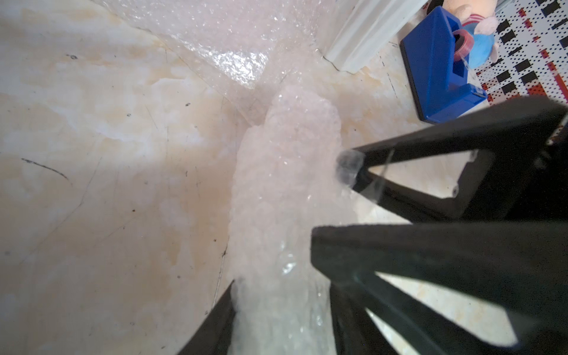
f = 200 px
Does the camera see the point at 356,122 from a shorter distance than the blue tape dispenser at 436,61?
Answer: Yes.
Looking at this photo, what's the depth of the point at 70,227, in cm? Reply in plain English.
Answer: The point at 70,227 lies at roughly 11.6 cm from the camera.
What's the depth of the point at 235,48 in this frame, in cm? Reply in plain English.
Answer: Looking through the camera, the point at 235,48 is about 16.9 cm away.
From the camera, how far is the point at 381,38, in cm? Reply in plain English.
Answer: The point at 381,38 has a depth from the camera of 22.0 cm.
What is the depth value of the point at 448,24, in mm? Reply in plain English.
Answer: Looking through the camera, the point at 448,24 is about 289 mm away.
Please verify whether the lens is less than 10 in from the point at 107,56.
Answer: Yes.
